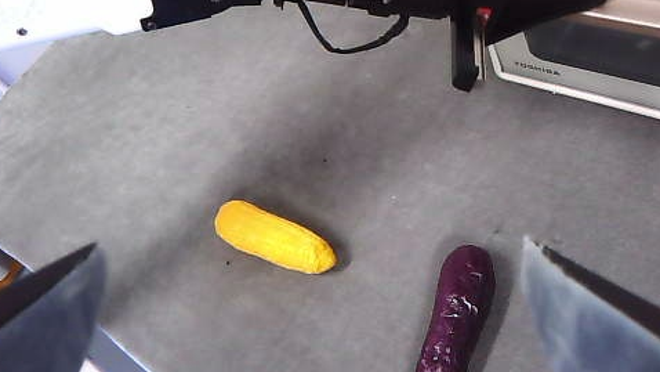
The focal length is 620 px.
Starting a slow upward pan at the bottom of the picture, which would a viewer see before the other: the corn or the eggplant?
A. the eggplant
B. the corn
A. the eggplant
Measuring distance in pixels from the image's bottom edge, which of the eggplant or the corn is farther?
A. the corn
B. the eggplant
A. the corn
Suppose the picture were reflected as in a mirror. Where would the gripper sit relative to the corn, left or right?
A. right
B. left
B. left
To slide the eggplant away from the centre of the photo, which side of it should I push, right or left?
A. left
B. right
A. left
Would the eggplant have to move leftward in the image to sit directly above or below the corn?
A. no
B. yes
B. yes
